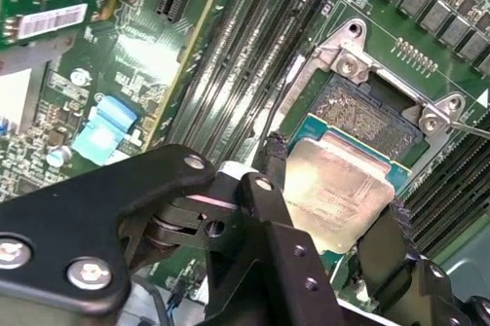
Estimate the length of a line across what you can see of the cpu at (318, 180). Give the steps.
Real size ~ 4.2 cm
Opposite edges: (287, 160), (376, 218)
Apparent size = sqrt((376 - 287)**2 + (218 - 160)**2) = 106 px
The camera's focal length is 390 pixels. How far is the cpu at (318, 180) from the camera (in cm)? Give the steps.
Depth = focal length * real size / apparent size = 390 * 4.2 / 106 = 15.5 cm
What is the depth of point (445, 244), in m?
0.22
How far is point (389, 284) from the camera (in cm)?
12.9
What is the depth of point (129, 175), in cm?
8.7
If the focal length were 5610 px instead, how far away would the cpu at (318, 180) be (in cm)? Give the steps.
Depth = focal length * real size / apparent size = 5610 * 4.2 / 106 = 222.3 cm
